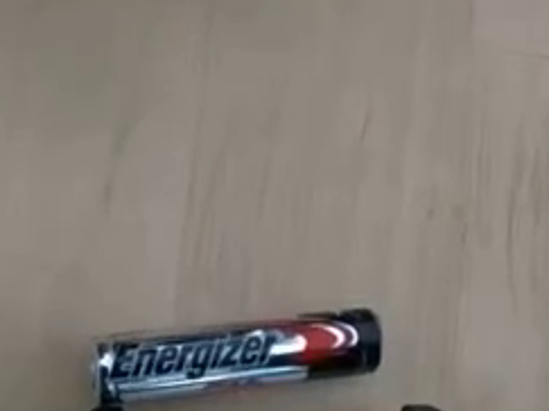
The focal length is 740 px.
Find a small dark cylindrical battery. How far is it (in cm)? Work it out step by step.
Location: (324, 344)
Opposite edges: (93, 372), (380, 338)
Apparent size = √((380 - 93)² + (372 - 338)²) = 289 px
Real size ≈ 4.3 cm
Depth = focal length · real size / apparent size = 740 · 4.3 / 289 = 11.0 cm
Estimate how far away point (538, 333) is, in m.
0.121
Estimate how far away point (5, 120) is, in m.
0.111
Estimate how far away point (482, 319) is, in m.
0.120
